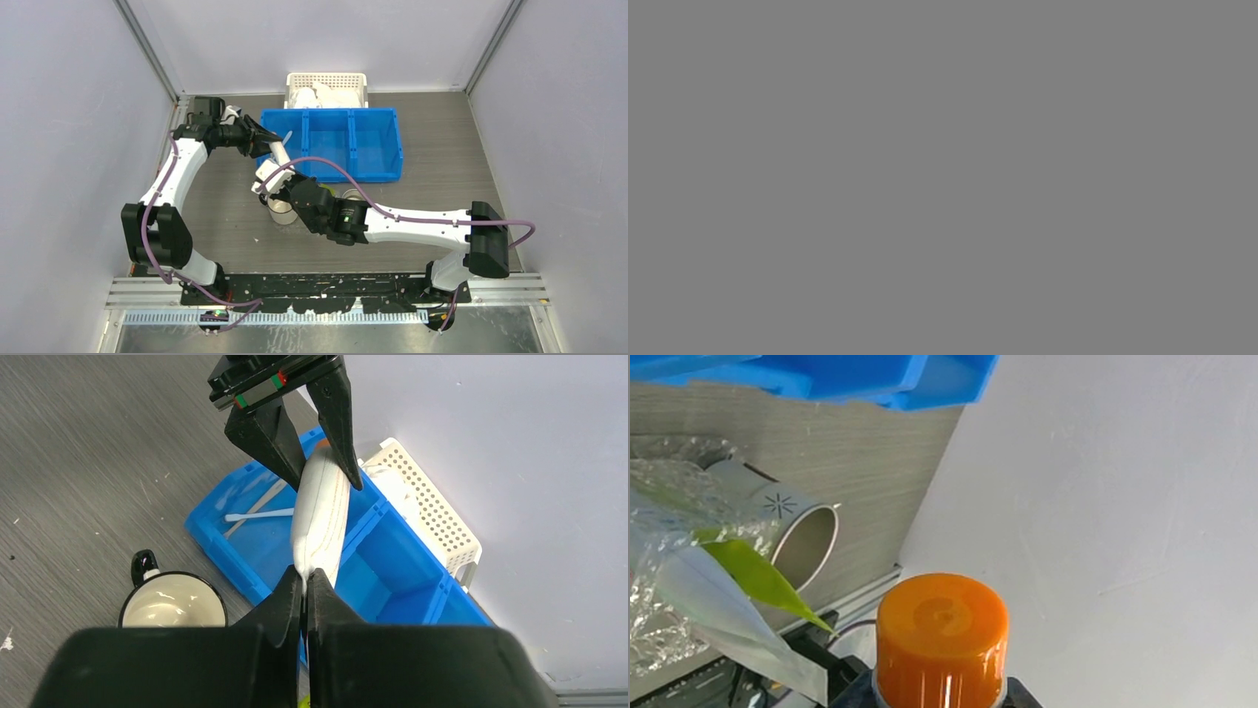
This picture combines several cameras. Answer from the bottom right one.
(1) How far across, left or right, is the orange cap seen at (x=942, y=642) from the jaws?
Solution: 2 millimeters to the right.
